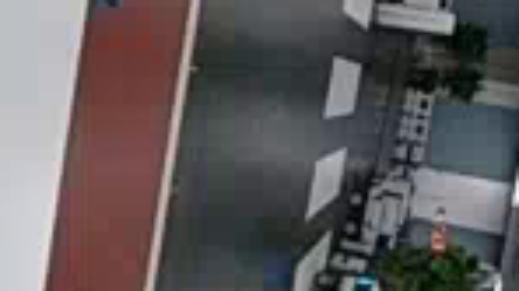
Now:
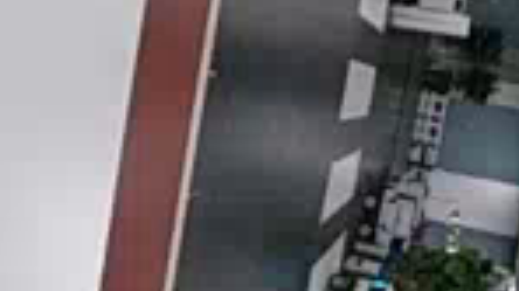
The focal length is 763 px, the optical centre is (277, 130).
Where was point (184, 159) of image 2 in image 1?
[164, 156]
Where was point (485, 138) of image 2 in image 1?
[471, 136]
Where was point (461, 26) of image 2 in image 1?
[446, 24]
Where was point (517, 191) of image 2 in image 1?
[502, 188]
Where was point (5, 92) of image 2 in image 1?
out of view
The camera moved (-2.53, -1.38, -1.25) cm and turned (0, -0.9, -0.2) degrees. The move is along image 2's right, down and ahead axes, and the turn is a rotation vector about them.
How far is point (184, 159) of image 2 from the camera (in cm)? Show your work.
Same point in image 1: (164, 156)
Lens distortion: small
Without the rotation = (164, 156) rotated by (0, 0.9, 0.2) degrees = (176, 156)
Shift in x = 176 - 184 = -8 px, too small to triangulate
Depth by eye ~ 315.7 cm
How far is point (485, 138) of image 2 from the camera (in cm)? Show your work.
Same point in image 1: (471, 136)
Lens distortion: small
Without the rotation = (471, 136) rotated by (0, 0.9, 0.2) degrees = (484, 137)
Shift in x = 484 - 485 = -1 px, too small to triangulate
Depth by eye ~ 1295.3 cm
